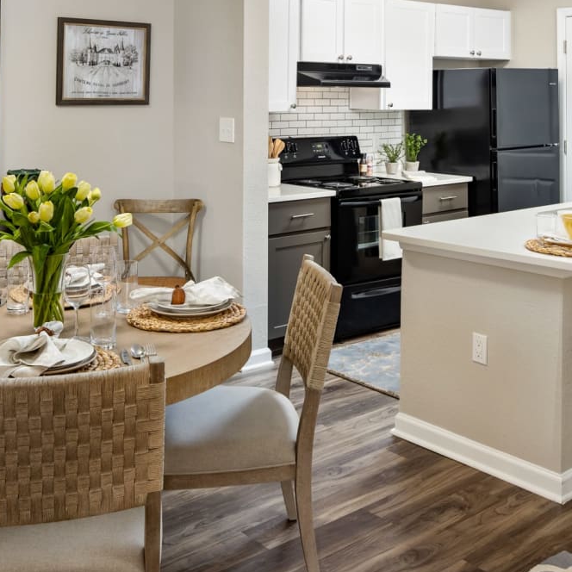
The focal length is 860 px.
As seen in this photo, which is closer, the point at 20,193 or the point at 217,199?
the point at 20,193

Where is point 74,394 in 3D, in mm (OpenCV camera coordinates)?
(-417, 214, 1705)

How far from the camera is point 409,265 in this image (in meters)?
3.51

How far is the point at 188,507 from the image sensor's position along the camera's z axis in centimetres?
306

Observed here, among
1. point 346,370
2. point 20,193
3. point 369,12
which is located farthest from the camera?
point 369,12

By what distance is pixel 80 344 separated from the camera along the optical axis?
220 cm

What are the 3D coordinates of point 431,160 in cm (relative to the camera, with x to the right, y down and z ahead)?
(104, -90, 612)

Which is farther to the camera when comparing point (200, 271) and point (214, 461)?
point (200, 271)

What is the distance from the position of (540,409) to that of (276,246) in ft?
6.64

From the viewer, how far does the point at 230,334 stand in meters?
2.47

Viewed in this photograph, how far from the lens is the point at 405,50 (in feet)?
18.5

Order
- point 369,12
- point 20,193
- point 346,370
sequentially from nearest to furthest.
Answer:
point 20,193 → point 346,370 → point 369,12

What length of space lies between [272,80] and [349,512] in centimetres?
273

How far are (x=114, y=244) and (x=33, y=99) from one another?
137 centimetres

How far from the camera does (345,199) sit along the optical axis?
503 centimetres

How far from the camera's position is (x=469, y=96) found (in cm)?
581

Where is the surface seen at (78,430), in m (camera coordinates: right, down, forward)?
(-0.41, 0.29, 1.73)

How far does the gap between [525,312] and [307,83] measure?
7.98 feet

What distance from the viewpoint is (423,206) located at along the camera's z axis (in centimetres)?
559

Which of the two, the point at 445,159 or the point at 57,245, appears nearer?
the point at 57,245

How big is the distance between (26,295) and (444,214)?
355cm

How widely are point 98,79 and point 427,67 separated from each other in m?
2.39

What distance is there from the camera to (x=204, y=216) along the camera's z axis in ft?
15.6
